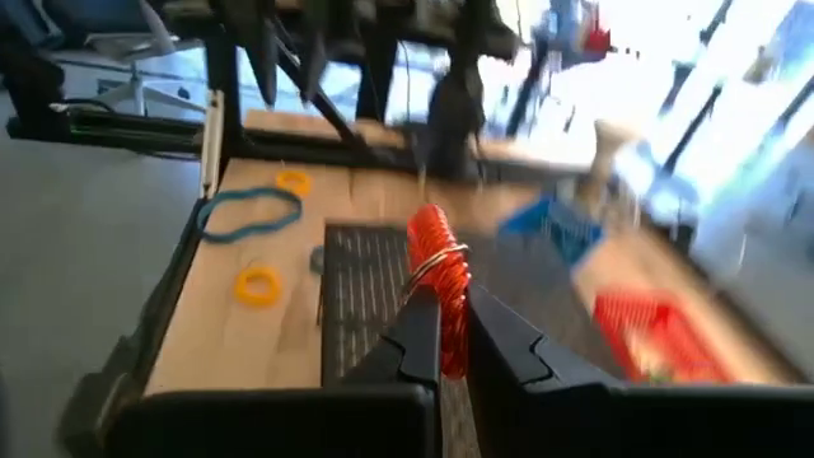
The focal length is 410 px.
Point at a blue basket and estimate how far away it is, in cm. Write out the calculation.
Pixel: (550, 218)
Edge pixels: (519, 212), (593, 246)
Apparent span = √((593 - 519)² + (246 - 212)²) = 81 px
Physical span ≈ 11.7 cm
Depth = focal length · physical span / apparent span = 410 · 11.7 / 81 = 59.2 cm
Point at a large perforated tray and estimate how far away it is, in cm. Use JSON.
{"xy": [518, 267], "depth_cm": 37.2}
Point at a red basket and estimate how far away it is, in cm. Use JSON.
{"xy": [645, 313], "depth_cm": 50.8}
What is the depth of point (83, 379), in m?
0.297
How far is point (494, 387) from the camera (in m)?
0.070
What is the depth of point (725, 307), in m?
0.614
